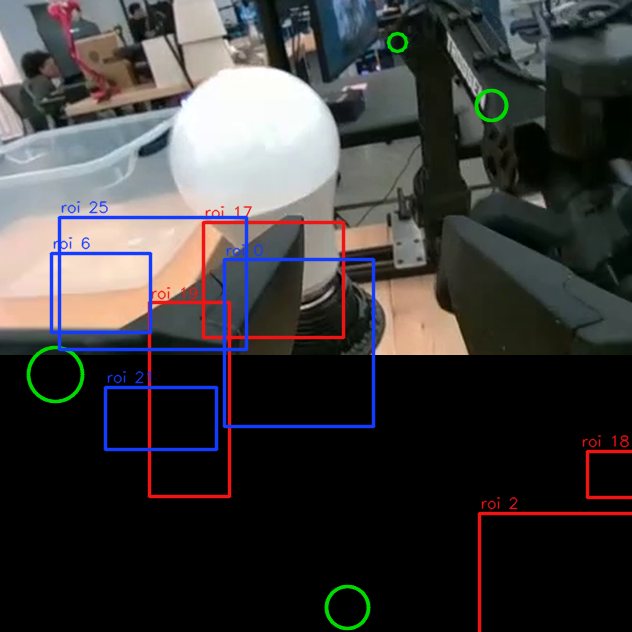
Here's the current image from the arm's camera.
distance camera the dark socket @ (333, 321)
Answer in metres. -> 0.192
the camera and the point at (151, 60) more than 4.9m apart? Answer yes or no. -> no
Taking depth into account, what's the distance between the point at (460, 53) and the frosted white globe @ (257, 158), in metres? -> 0.319
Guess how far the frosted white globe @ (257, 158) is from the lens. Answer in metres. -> 0.147
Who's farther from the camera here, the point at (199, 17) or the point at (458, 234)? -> point at (199, 17)
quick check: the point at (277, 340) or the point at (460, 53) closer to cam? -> point at (277, 340)
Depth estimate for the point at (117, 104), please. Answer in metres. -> 2.296
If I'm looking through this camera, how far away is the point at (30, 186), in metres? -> 0.780
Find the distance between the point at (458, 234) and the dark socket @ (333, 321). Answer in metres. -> 0.109
